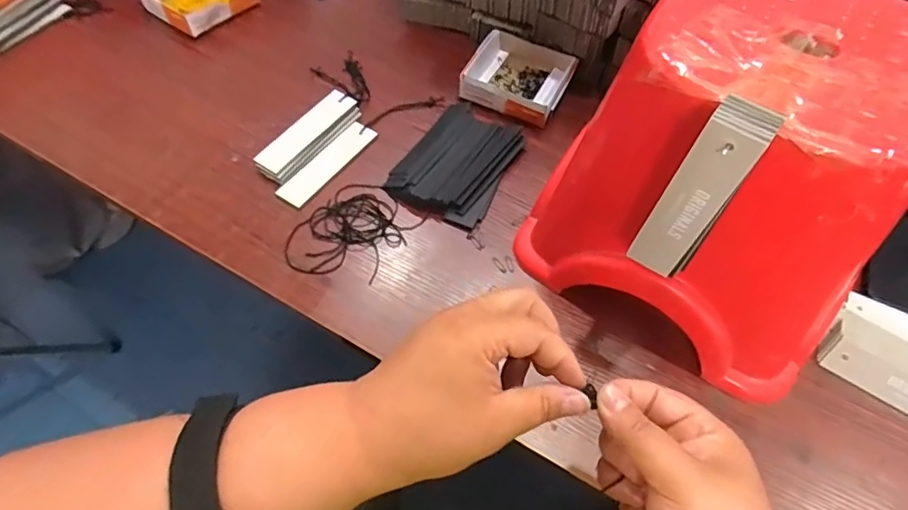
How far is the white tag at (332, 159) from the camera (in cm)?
57.0
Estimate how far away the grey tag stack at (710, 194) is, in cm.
33.5
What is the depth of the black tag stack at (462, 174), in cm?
56.7
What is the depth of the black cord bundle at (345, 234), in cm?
52.2
